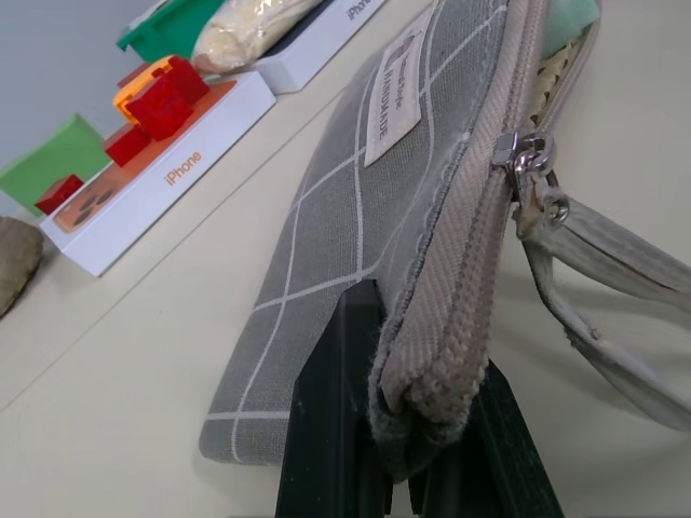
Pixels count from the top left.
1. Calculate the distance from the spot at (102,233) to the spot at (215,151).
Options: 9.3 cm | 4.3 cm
9.3 cm
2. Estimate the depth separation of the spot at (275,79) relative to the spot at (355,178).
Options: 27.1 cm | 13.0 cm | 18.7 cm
18.7 cm
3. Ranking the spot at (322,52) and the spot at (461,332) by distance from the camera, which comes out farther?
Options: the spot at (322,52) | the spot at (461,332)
the spot at (322,52)
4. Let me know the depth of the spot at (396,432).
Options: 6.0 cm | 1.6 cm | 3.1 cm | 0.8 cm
6.0 cm
